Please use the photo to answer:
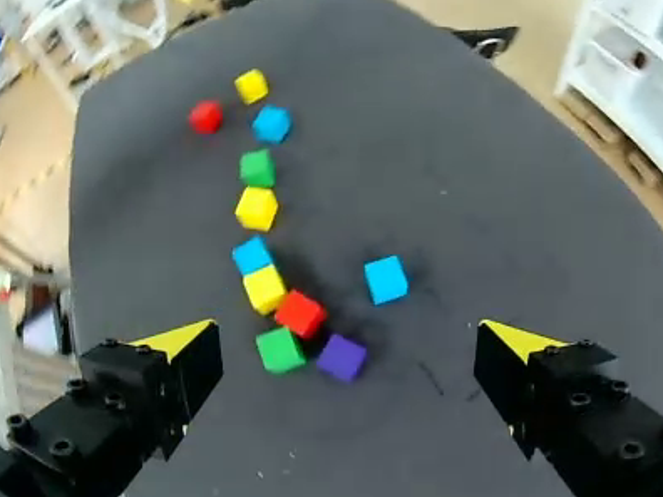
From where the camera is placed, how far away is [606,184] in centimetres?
33.5

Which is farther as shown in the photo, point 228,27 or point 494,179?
point 228,27

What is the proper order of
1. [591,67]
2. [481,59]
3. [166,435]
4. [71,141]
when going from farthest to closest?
[71,141]
[591,67]
[481,59]
[166,435]

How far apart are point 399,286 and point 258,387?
15.7 centimetres

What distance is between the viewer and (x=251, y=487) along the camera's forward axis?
26.0 centimetres

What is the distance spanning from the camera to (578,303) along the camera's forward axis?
28.8 centimetres

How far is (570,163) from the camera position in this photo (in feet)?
1.169

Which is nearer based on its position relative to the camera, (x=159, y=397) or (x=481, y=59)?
(x=159, y=397)

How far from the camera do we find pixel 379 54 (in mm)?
484

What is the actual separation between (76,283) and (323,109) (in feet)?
1.335

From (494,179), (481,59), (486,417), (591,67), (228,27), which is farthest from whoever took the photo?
(591,67)

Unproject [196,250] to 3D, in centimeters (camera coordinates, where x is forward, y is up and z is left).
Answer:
(37.3, -0.5, 14.9)

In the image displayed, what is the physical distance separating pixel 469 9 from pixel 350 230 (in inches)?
89.62

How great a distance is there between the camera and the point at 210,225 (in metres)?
0.385

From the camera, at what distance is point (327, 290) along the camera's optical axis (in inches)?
13.21

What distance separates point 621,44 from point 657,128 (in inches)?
16.15

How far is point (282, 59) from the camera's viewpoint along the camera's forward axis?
0.508m

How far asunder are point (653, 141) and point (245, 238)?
5.296 ft

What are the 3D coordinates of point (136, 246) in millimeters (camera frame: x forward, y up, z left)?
(386, -5, 238)

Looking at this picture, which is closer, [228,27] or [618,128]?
[228,27]

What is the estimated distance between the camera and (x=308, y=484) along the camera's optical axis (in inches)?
10.16

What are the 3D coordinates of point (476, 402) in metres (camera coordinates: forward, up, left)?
(0.270, -0.138, -0.121)

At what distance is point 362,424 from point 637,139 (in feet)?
5.142
